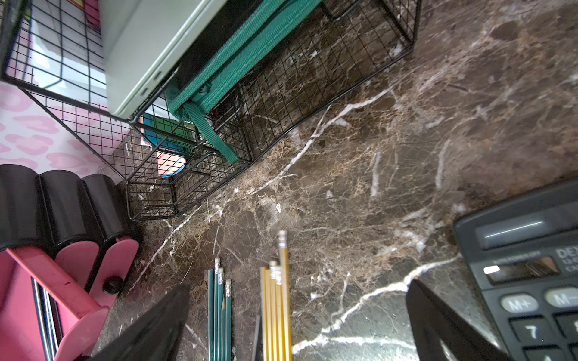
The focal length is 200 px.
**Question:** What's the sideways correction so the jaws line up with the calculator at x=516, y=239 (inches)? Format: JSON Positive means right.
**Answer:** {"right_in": 5.6}

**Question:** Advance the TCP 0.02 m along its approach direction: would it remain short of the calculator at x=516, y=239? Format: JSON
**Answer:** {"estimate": true}

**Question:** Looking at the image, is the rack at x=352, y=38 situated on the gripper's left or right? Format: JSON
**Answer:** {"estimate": "right"}

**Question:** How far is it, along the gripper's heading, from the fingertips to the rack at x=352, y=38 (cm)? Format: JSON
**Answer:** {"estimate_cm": 21.4}

